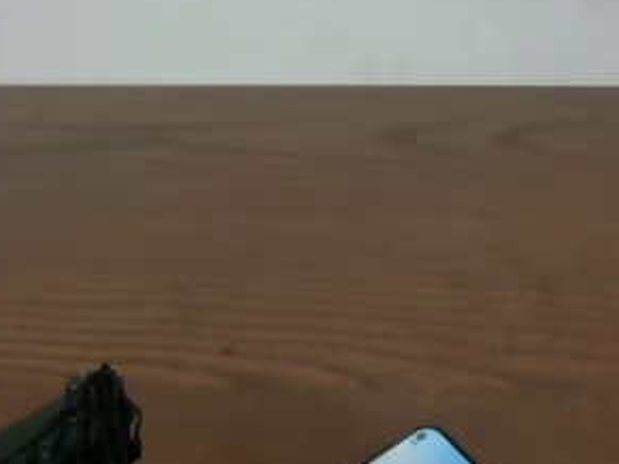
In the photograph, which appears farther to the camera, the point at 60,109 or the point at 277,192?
the point at 60,109

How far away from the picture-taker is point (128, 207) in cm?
48.1

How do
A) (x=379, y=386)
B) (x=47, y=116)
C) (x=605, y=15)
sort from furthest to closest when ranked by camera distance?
(x=47, y=116), (x=605, y=15), (x=379, y=386)

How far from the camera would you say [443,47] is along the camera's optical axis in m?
0.581

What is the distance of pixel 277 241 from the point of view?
16.99 inches

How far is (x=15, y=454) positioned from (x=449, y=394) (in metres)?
0.260

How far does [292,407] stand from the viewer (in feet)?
1.064

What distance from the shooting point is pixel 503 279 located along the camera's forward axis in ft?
1.247

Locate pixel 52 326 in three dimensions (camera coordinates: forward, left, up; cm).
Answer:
(38.9, 13.1, -4.8)

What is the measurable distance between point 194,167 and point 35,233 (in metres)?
0.112

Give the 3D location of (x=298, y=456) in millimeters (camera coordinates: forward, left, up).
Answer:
(302, 3, -94)

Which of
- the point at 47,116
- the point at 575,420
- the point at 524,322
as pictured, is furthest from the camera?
the point at 47,116

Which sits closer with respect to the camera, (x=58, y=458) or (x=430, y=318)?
(x=58, y=458)

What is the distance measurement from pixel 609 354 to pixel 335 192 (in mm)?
214

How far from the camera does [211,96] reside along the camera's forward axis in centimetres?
62.1

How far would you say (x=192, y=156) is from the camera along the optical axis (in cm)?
53.3

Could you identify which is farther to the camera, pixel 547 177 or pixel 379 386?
pixel 547 177

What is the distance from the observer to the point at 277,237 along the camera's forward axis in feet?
1.430

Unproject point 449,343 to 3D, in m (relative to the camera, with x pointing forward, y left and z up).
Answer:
(0.345, -0.071, -0.056)

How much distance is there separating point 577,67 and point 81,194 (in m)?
0.410

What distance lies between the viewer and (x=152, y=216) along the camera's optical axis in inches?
18.52

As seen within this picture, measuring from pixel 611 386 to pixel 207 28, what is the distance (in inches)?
17.68

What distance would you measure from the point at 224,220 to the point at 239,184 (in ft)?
0.141
